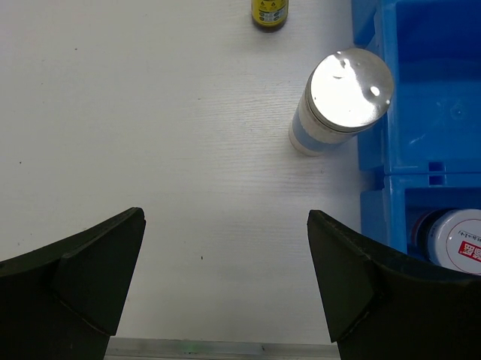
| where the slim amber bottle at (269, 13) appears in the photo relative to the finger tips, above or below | Above |
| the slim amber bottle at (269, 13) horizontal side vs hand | Right |
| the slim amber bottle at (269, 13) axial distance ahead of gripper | 26.8 centimetres |
